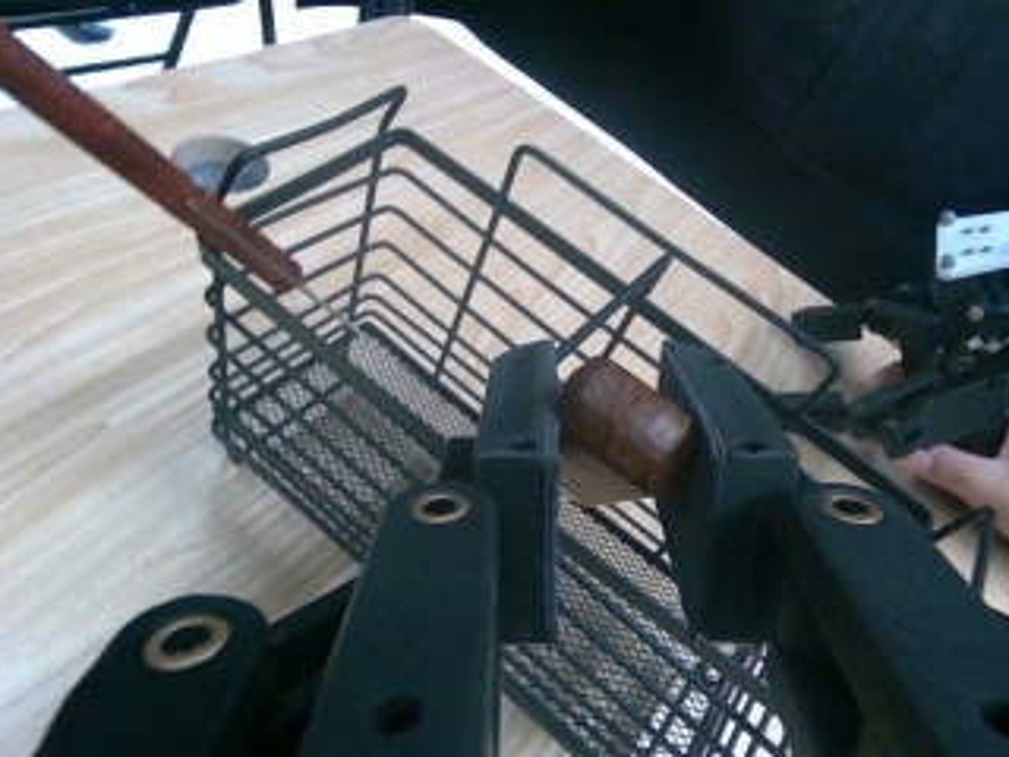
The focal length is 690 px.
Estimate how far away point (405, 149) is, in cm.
43.6
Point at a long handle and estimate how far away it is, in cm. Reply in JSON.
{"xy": [39, 86], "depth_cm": 12.5}
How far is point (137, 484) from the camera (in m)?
0.25
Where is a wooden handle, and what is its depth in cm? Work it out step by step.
Pixel: (629, 424)
Edges: (566, 381), (682, 464)
Span in the image = √((682 − 566)² + (464 − 381)²) = 143 px
Real span ≈ 1.9 cm
Depth = focal length × real span ÷ span in the image = 690 × 1.9 ÷ 143 = 9.2 cm
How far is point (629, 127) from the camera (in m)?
1.42
